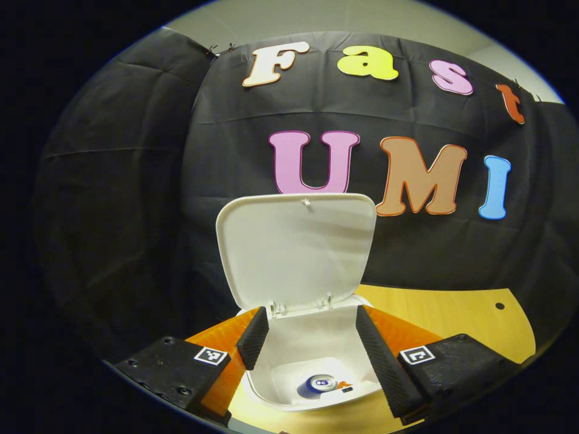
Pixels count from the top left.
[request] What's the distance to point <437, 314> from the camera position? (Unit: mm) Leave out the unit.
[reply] 411
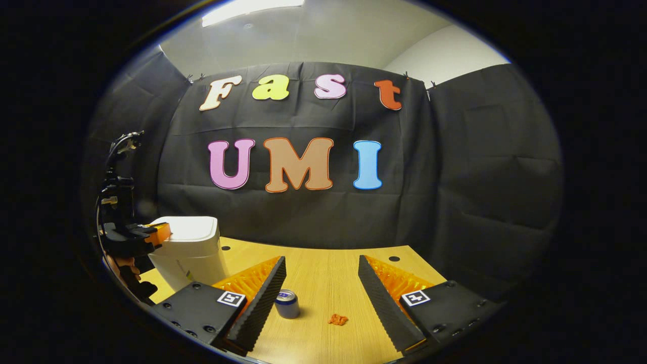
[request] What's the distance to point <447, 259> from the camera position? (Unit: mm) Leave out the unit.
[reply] 789
